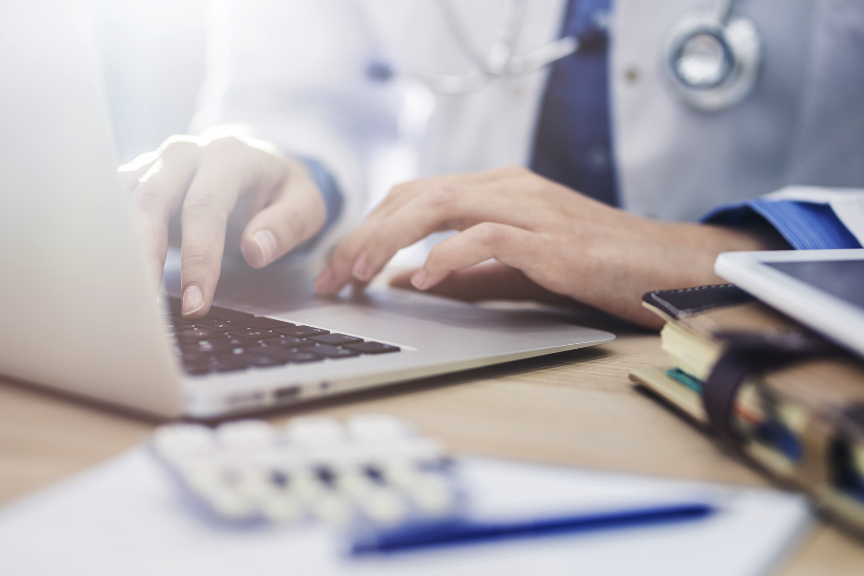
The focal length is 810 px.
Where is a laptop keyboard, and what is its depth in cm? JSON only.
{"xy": [256, 341], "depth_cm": 40.8}
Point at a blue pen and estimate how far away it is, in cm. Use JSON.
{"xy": [522, 526], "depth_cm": 26.7}
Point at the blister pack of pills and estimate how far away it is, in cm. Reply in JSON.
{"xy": [310, 471], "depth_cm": 28.1}
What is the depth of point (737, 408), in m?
0.322
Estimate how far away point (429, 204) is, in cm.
54.7
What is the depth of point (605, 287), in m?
0.545
